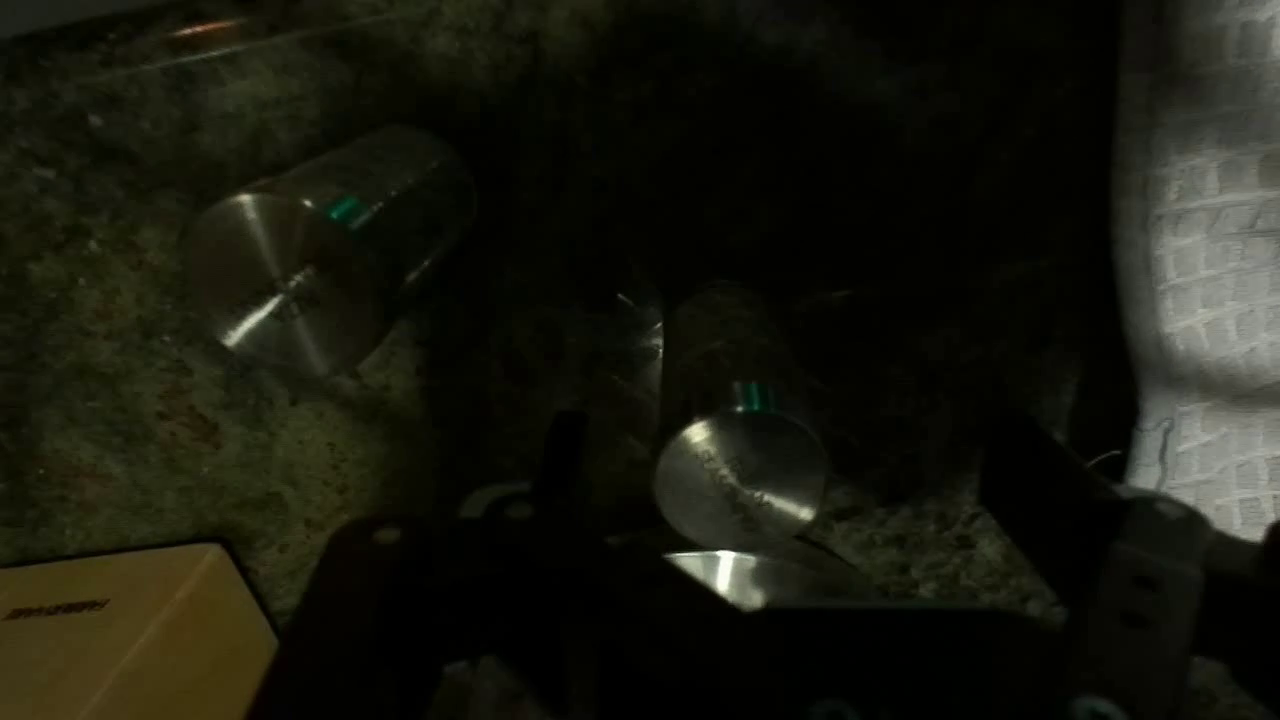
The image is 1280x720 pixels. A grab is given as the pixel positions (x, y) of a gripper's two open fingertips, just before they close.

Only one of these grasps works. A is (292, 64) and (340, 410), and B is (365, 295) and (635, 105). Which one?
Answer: A

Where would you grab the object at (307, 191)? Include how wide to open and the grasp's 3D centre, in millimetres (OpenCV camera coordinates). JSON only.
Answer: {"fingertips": [[240, 133], [427, 357]], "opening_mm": 68, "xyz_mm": [-77, -28, 184]}

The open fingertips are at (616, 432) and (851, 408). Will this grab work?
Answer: Yes

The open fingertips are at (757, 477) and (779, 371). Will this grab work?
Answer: No

